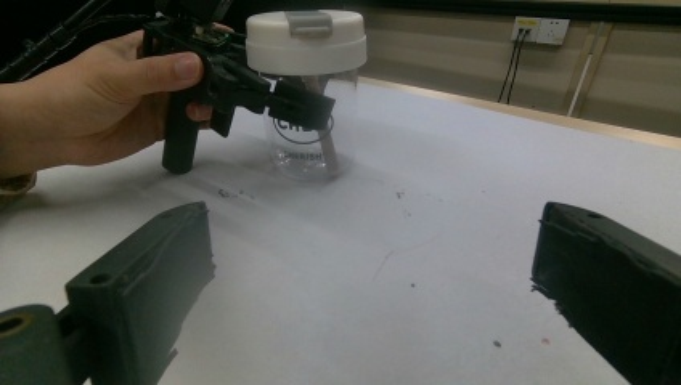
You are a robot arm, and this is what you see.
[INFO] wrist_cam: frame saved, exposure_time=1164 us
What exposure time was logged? The logged exposure time was 1164 us.
I need the depth offset of the surface at (530,71) relative to the surface at (534,307), please. Answer in centimeters. Roughly is fine. Answer in a sentence. It's 114 centimeters farther away.
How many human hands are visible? One hand
What's the distance to the lid at (307,40) from the camera position, in centimeters? Roughly is fine. Answer in a sentence. I'd estimate 21 centimeters.
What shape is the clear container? Roughly cylindrical
Distance from the surface at (81,97) to the lid at (307,40), in centimeters? Roughly is fine. Tell me briefly. Estimated: 14 centimeters.
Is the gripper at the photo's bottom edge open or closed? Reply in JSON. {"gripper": "open"}
Which one's nearer, the surface at (593,32) or the surface at (371,98)? Answer in a sentence. It looks like the surface at (371,98) is nearer.
